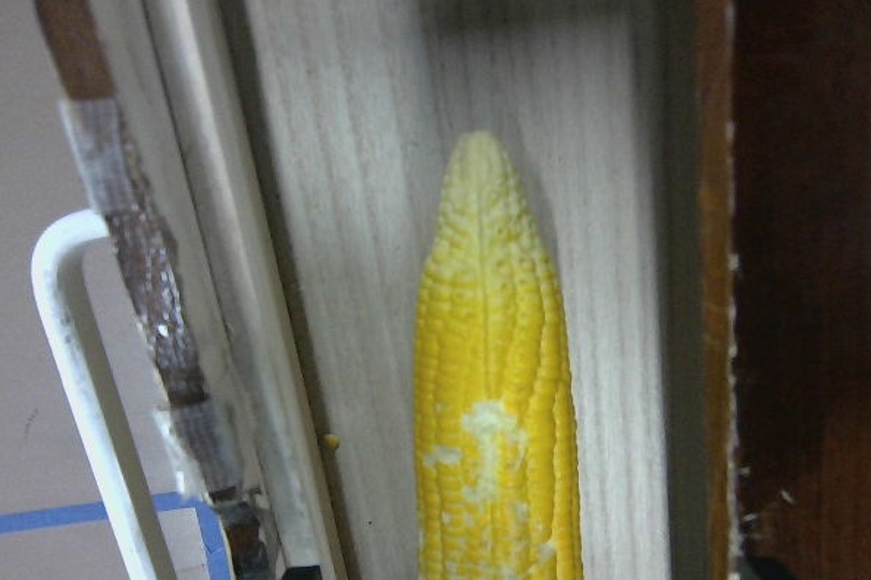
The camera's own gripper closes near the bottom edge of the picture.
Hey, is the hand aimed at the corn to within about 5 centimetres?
Yes
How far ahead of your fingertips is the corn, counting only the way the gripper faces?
1.9 centimetres more.
